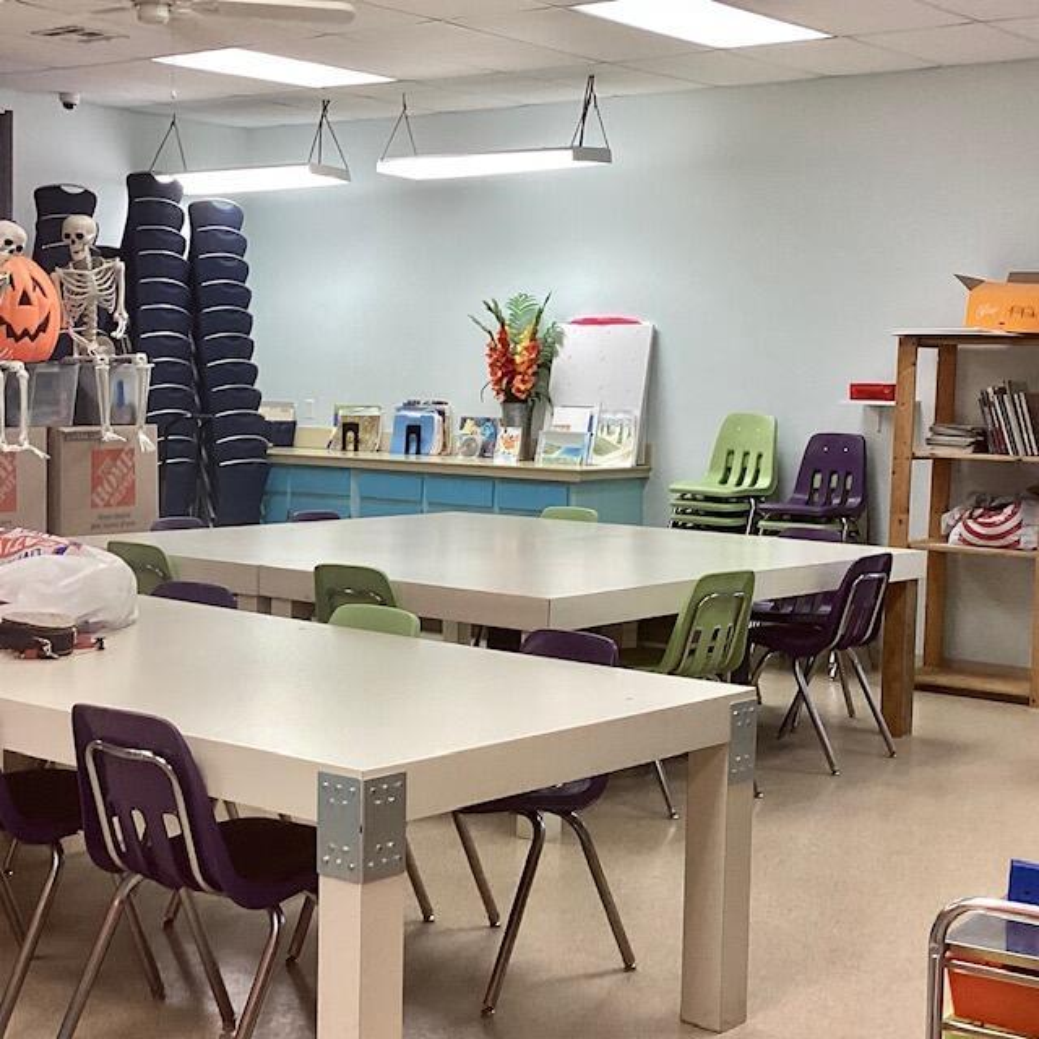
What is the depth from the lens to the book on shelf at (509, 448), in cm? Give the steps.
Edge pixels: (508, 426), (508, 465)
True span across the line of sight ~ 22.3 cm
Span in the image = 465 - 426 = 39 px
Focal length ~ 1750 px
Depth = focal length * true span / span in the image = 1750 * 22.3 / 39 = 1000.6 cm
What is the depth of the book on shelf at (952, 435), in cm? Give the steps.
Edge pixels: (926, 433), (986, 440)
True span across the line of sight ~ 28.0 cm
Span in the image = sqrt((986 - 926)**2 + (440 - 433)**2) = 60 px
Depth = focal length * true span / span in the image = 1750 * 28.0 / 60 = 816.7 cm
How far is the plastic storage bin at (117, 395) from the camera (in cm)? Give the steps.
Edge pixels: (111, 361), (111, 425)
True span across the line of sight ~ 27.6 cm
Span in the image = 425 - 361 = 64 px
Depth = focal length * true span / span in the image = 1750 * 27.6 / 64 = 754.7 cm
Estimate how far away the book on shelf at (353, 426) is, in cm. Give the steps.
Edge pixels: (334, 428), (382, 428)
True span across the line of sight ~ 29.7 cm
Span in the image = 382 - 334 = 48 px
Depth = focal length * true span / span in the image = 1750 * 29.7 / 48 = 1082.8 cm
